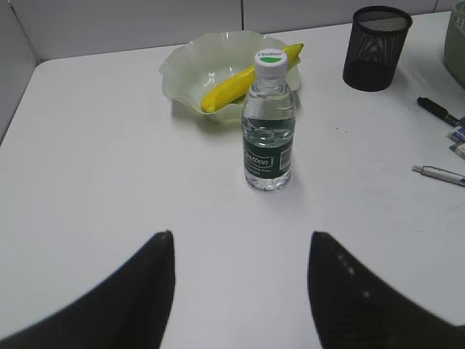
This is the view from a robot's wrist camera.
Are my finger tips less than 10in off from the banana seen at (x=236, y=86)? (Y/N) N
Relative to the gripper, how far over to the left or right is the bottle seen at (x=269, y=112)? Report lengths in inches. 1.3 right
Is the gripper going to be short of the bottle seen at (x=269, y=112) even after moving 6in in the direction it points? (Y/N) Y
